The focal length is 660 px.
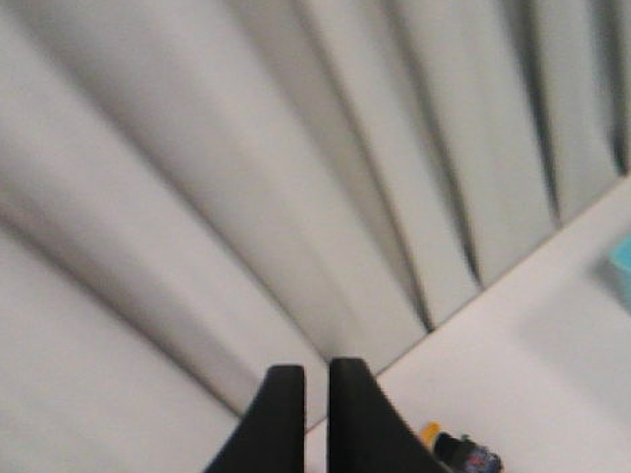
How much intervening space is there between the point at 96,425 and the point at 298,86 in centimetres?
34.8

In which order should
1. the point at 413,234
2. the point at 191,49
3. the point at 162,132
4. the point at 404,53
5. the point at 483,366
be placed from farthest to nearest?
the point at 483,366
the point at 413,234
the point at 404,53
the point at 162,132
the point at 191,49

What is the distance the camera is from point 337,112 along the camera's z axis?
0.563m

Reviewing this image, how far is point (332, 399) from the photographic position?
10.0cm

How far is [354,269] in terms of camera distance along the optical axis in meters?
0.651

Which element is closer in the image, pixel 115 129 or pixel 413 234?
pixel 115 129

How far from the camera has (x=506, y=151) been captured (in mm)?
666

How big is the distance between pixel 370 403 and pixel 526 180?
26.09 inches

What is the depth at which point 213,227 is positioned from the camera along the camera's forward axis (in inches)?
23.68

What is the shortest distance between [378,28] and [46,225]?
0.313 metres

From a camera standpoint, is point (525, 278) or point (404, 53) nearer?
point (404, 53)

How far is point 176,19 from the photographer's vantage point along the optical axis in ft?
1.435

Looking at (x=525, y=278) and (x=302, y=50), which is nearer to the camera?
(x=302, y=50)

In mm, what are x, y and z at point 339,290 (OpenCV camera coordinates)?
(24, 54, 651)

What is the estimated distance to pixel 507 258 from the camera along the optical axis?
2.599 feet

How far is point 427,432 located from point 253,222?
286 mm

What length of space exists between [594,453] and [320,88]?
0.431 m

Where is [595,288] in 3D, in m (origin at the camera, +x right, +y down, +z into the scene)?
(0.318, 0.059, 0.745)

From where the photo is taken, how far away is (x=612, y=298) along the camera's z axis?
2.389 ft

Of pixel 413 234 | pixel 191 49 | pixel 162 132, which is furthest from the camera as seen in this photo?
pixel 413 234

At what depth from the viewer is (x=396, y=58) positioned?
1.946 ft

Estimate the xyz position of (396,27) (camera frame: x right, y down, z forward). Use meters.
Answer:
(0.070, -0.181, 0.572)

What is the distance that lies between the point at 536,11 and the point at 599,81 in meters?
0.180
